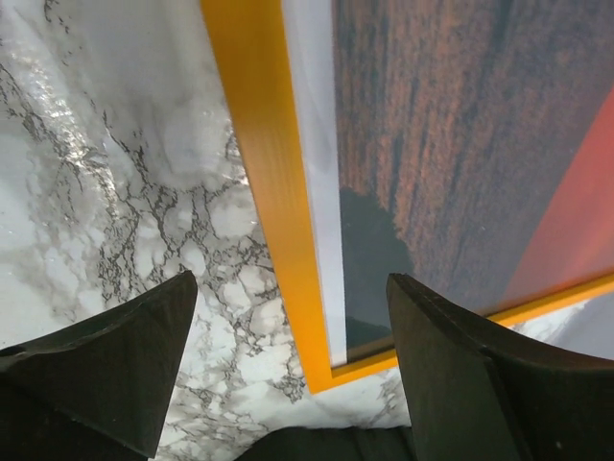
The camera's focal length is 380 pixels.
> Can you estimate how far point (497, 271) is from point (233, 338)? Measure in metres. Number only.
0.191
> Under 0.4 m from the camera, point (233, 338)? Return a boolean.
True
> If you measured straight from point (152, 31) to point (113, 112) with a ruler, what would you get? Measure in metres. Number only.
0.030
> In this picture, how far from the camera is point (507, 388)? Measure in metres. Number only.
0.060
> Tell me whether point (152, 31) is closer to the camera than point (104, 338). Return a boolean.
False
